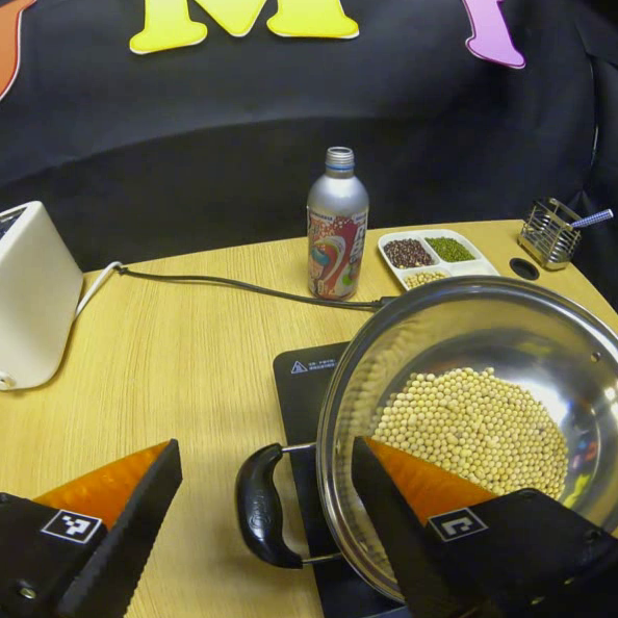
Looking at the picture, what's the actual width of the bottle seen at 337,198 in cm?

5.8

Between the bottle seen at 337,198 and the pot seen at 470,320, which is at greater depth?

bottle

